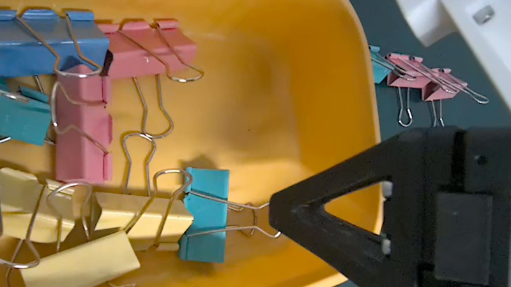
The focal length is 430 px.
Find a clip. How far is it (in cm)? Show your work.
Pixel: (38, 40)
Edge pixels: (45, 8), (45, 73)
Size in the image = 73 - 8 = 65 px
Actual size: about 3.1 cm
Distance from the camera = focal length * actual size / size in the image = 430 * 3.1 / 65 = 20.5 cm
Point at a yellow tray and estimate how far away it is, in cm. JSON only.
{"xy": [276, 114], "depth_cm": 29.1}
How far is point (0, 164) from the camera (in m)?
0.194
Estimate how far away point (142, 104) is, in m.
0.237
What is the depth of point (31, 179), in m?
0.196
